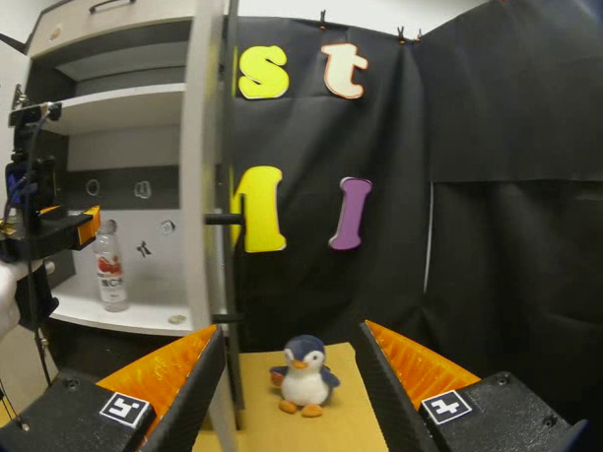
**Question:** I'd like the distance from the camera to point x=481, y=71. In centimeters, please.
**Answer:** approximately 71.3 cm

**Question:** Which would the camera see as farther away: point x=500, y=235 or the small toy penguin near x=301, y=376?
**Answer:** point x=500, y=235

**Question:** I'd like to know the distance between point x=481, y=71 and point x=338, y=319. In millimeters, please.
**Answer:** approximately 1170 mm

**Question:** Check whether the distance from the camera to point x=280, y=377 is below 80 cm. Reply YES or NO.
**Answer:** YES

